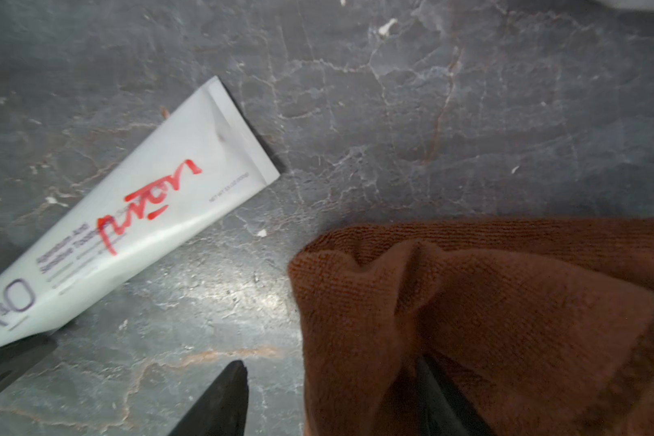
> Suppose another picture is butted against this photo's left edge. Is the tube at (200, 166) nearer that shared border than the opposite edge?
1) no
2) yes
2) yes
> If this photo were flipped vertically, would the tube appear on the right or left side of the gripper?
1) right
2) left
2) left
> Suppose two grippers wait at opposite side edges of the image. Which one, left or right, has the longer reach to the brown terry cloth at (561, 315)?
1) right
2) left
2) left
